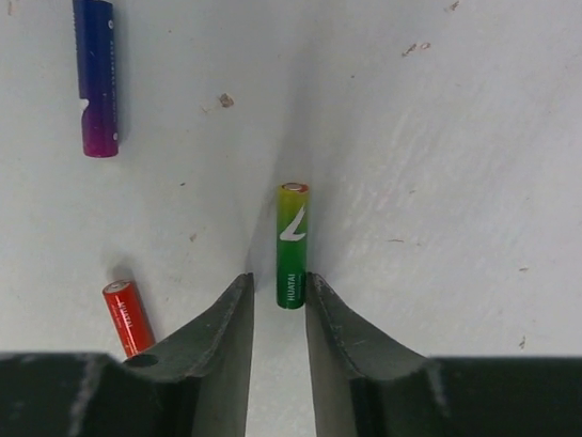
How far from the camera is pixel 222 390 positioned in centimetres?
7.2

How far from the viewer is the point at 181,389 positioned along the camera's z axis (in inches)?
1.76

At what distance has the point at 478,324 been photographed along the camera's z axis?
16.0 centimetres

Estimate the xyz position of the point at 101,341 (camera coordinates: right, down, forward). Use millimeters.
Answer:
(-74, 48, 159)

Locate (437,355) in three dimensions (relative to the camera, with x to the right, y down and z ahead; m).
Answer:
(0.058, 0.054, 0.164)

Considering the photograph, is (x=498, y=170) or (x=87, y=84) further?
(x=498, y=170)

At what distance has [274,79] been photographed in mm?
127

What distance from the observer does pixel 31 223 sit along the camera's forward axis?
14.1cm

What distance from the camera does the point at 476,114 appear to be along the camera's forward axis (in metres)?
0.133

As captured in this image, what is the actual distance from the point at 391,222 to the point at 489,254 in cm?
3.9

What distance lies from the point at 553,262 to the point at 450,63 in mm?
82

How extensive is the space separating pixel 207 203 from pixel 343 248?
0.162 feet

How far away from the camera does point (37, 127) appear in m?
0.131

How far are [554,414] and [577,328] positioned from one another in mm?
161

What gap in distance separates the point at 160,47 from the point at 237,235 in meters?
0.063

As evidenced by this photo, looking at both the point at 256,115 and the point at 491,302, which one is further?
the point at 491,302

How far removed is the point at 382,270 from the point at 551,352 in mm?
80

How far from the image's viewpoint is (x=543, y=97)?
0.431 ft

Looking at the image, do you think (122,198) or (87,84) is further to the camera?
(122,198)

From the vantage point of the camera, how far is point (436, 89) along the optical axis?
130 mm

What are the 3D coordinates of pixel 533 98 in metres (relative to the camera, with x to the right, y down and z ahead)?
(0.075, -0.037, 0.131)
